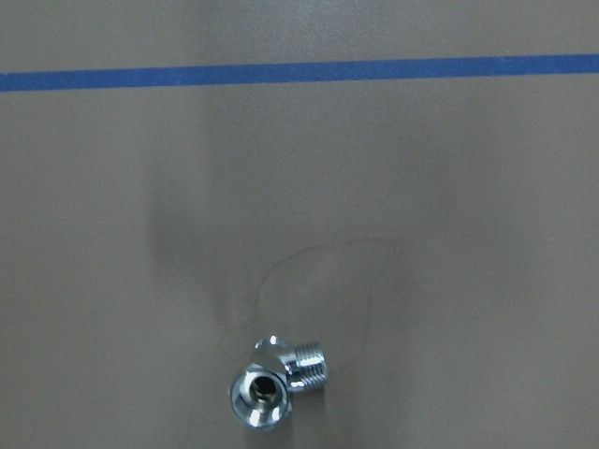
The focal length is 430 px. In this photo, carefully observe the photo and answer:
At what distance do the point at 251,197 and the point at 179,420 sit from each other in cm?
12.9

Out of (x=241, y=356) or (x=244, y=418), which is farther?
(x=241, y=356)

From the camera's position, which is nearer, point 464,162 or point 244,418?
point 244,418

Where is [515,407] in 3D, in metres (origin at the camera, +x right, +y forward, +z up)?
(0.117, 0.234, -0.100)

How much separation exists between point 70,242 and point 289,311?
4.99 inches

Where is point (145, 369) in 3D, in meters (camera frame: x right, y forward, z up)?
(-0.085, 0.238, -0.080)

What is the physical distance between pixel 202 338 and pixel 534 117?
0.217 m

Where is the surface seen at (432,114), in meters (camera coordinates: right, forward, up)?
(0.072, 0.234, 0.059)

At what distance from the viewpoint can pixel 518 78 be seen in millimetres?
233

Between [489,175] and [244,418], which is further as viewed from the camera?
[489,175]

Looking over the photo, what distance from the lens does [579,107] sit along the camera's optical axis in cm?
23.2

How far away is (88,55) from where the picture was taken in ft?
0.779

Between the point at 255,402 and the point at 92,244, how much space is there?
12.8 cm

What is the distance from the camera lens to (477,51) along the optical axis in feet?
0.764

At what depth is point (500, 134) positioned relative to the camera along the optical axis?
9.17 inches

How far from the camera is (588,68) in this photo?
0.232 m

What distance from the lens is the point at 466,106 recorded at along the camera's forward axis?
0.766 ft

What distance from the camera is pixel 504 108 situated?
0.764 ft

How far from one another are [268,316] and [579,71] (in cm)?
21.4

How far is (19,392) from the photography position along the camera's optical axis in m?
0.239

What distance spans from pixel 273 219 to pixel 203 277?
0.050 m
